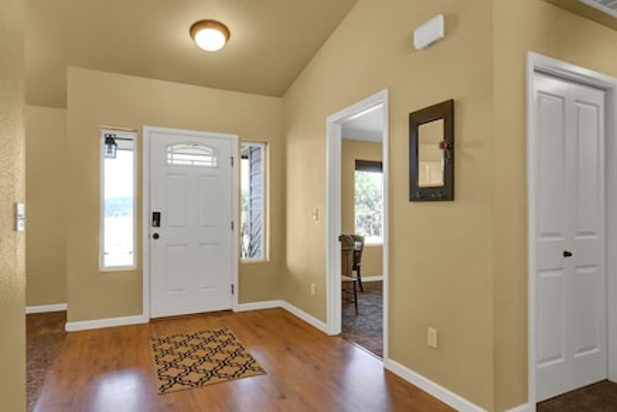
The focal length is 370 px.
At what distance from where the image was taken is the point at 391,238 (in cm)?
292

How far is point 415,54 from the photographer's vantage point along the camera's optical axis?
2.67 meters

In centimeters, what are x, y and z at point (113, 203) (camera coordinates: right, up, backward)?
(-216, 4, -400)

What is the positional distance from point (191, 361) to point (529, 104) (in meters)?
3.06

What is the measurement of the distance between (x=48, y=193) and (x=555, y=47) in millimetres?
5269

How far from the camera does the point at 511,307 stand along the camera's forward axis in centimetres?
224

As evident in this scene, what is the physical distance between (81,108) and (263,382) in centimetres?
326

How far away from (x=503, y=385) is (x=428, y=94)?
6.14ft

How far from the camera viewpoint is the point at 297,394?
8.36 feet

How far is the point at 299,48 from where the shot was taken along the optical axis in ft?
12.8

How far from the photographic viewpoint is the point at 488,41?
7.05 ft

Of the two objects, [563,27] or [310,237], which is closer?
[563,27]

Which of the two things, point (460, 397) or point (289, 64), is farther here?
point (289, 64)

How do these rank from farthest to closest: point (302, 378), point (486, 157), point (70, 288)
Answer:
point (70, 288) → point (302, 378) → point (486, 157)

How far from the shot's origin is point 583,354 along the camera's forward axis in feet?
8.69

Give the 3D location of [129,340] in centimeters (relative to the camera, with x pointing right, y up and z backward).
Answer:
(-172, -128, -349)

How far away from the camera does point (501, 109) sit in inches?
85.6

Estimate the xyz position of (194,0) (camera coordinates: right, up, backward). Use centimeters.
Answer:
(-99, 178, -313)

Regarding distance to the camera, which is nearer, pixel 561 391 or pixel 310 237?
pixel 561 391

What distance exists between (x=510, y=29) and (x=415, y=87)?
2.17 ft

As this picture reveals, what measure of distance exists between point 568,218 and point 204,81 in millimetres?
3711

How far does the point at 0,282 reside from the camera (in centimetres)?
138

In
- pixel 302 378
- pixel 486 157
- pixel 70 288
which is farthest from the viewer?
pixel 70 288
